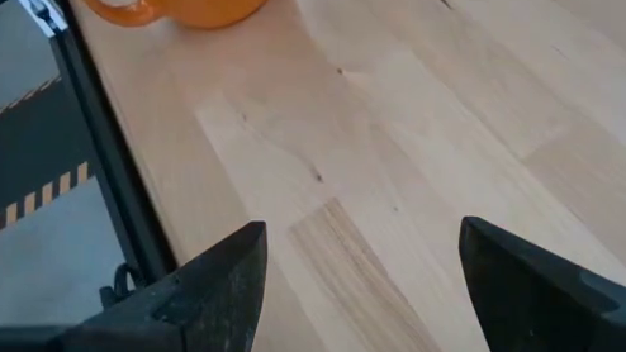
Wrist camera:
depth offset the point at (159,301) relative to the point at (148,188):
-20.0 cm
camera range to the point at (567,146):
21.5 cm
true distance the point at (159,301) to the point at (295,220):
16.9 cm
